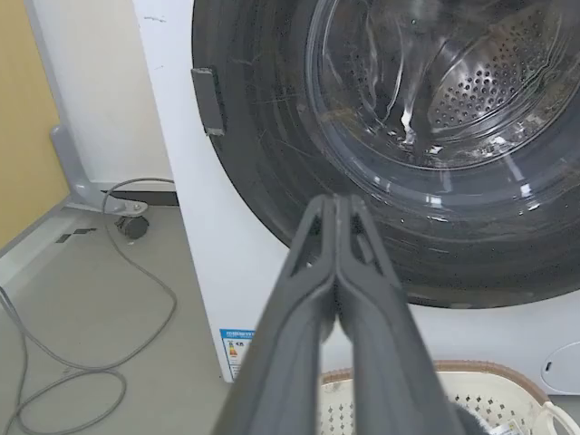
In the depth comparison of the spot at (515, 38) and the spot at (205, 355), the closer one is the spot at (515, 38).
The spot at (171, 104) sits 45.0 centimeters from the camera.
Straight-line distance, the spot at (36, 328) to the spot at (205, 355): 35.3 centimeters.
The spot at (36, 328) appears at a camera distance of 90.4 centimeters.
